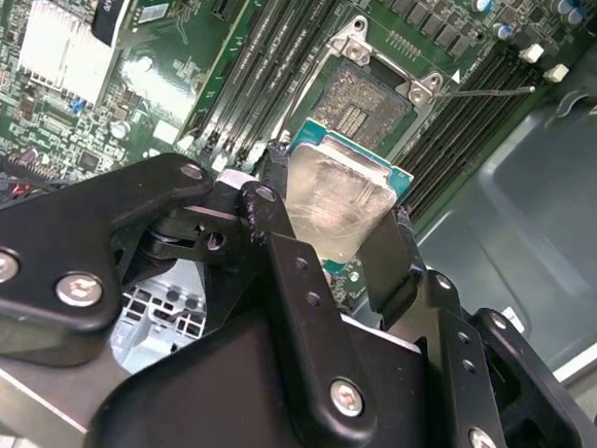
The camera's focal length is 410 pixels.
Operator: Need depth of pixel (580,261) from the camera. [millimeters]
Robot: About 178 mm.
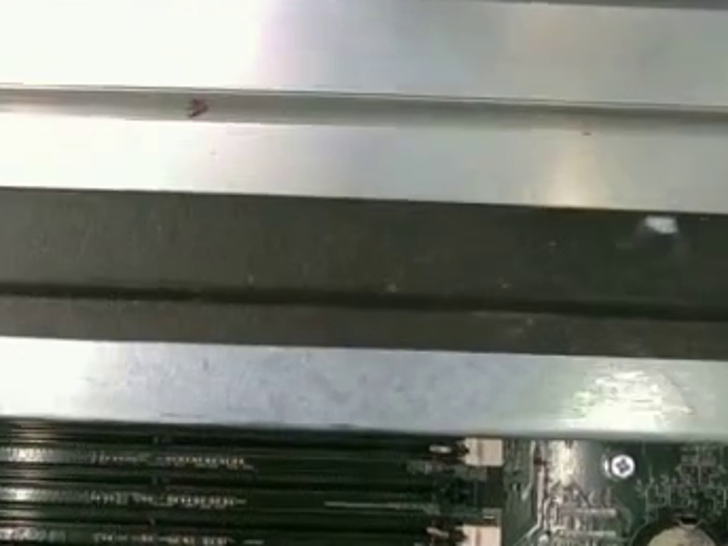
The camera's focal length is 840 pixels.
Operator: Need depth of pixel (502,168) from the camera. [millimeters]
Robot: About 260 mm.
